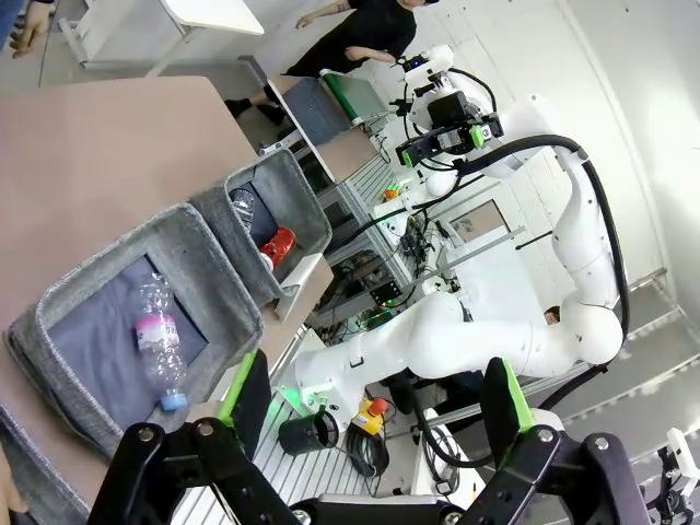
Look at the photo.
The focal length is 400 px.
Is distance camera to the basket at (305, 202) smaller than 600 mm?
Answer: No.
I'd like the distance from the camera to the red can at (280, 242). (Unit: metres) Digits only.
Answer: 0.755
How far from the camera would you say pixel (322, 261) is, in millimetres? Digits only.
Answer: 965
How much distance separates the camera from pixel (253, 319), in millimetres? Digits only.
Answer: 553
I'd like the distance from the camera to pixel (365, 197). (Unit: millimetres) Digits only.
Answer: 1920
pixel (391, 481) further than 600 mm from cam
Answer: Yes.
